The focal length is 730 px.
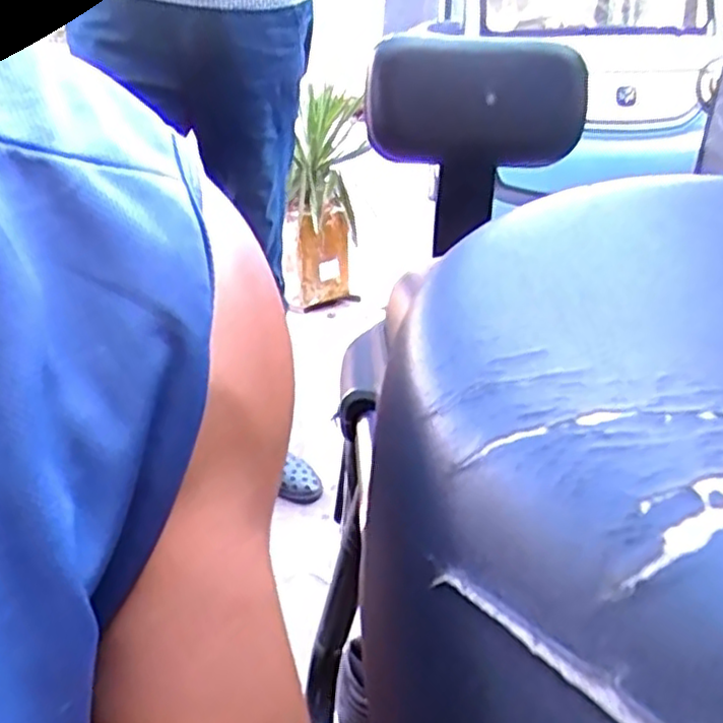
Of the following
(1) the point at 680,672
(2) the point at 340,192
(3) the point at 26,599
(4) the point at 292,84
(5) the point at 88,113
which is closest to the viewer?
(1) the point at 680,672

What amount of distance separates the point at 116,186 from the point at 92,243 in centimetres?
1.9

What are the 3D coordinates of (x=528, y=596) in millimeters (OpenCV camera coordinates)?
(24, 34, 106)

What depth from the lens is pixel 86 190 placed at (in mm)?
216

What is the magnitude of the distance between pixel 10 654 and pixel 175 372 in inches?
3.57

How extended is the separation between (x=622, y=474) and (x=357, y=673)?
0.332 m

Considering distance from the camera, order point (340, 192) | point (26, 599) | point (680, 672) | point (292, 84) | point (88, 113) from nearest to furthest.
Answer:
point (680, 672) < point (26, 599) < point (88, 113) < point (292, 84) < point (340, 192)

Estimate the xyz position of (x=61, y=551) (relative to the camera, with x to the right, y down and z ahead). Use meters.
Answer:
(-0.084, 0.053, 0.204)

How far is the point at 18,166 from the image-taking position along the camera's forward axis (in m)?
0.210

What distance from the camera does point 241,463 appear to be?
258mm

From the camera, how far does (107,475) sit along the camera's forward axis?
21.6cm

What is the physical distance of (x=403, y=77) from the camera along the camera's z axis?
0.553 meters

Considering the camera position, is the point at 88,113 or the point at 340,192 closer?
the point at 88,113

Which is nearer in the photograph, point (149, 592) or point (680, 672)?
point (680, 672)

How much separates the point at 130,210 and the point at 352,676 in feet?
0.970

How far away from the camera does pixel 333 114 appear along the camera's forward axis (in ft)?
7.478

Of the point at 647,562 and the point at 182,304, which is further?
the point at 182,304

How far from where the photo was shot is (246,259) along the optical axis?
26.3cm

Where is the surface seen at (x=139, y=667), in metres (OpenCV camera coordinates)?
(-0.074, 0.102, 0.243)

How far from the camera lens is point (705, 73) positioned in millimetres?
2205

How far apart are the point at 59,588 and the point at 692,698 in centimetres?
17.4

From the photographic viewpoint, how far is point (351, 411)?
49.9 centimetres
